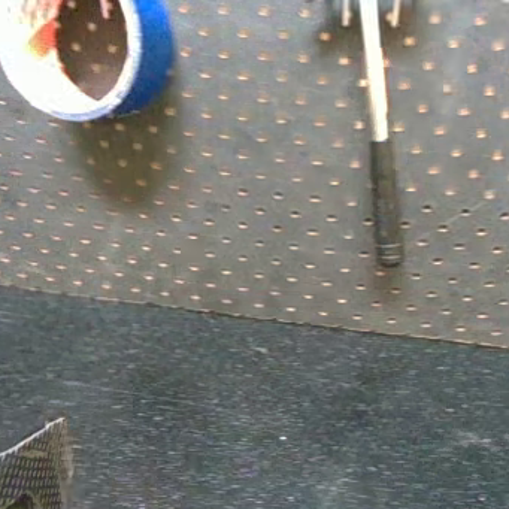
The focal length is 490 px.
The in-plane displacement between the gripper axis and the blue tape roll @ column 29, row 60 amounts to 17.4 cm to the left and 4.7 cm up.
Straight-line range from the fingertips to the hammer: 25.9 cm.
